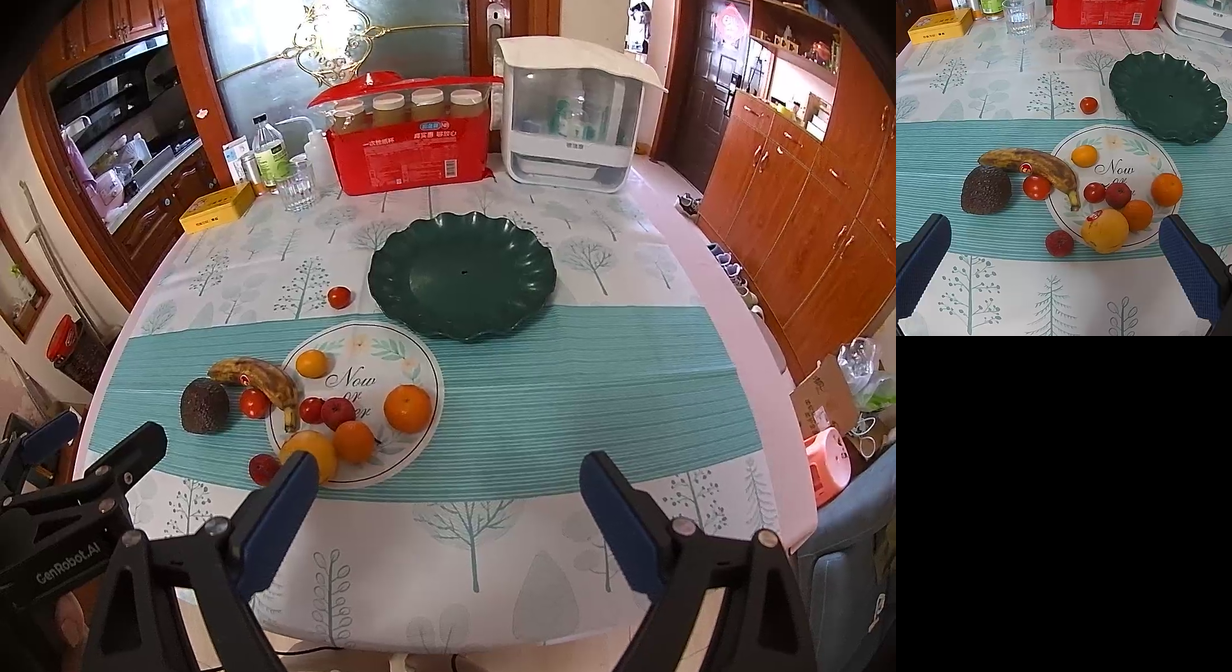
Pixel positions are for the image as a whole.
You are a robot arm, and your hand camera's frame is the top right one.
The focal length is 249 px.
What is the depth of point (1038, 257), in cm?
28.5
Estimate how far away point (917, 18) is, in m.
1.665
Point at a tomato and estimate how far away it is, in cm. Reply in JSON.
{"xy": [1094, 192], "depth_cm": 31.1}
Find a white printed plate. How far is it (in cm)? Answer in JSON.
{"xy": [1138, 144], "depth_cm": 37.8}
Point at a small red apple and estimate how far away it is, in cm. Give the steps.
Position in the image: (1117, 196)
Edges: (1107, 204), (1127, 185)
Apparent span = √((1127 - 1107)² + (204 - 185)²) = 28 px
True span ≈ 3.5 cm
Depth = focal length × true span / apparent span = 249 × 3.5 / 28 = 31.1 cm
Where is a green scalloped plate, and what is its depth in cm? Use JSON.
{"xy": [1169, 97], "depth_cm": 42.9}
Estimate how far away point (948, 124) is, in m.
0.418
